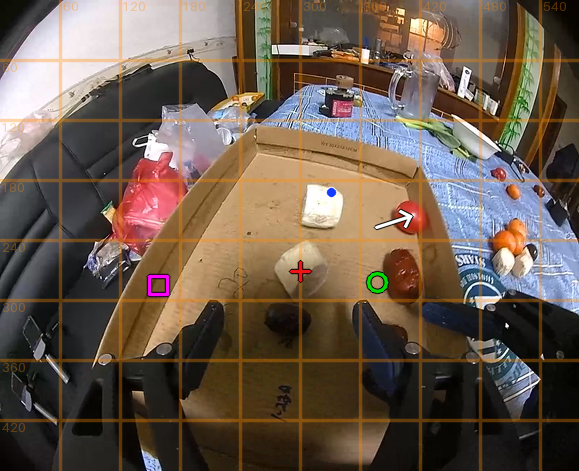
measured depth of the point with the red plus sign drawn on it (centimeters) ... 13
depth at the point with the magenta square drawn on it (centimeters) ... 13
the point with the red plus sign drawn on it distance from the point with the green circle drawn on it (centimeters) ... 7
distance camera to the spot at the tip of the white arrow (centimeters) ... 18
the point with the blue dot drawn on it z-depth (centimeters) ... 17
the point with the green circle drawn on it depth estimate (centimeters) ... 16
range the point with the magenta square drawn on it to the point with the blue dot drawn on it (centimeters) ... 15
